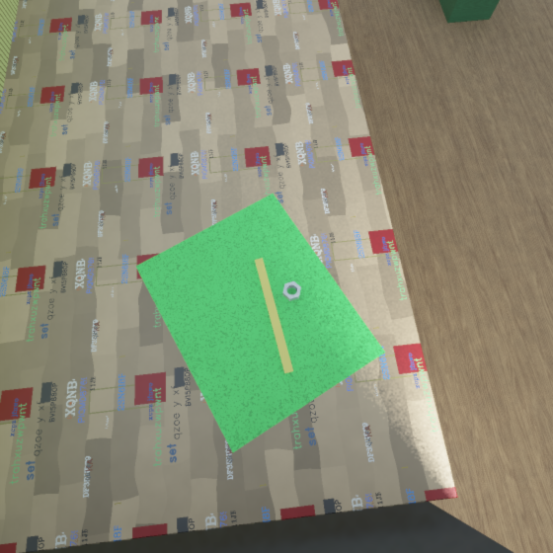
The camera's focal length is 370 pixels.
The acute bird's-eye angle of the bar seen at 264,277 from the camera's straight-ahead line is 14 degrees.
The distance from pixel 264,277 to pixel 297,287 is 8.6 cm.
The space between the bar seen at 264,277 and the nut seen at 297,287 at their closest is 2.4 cm.
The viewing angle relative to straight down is 20 degrees.
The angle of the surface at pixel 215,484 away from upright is 90 degrees.
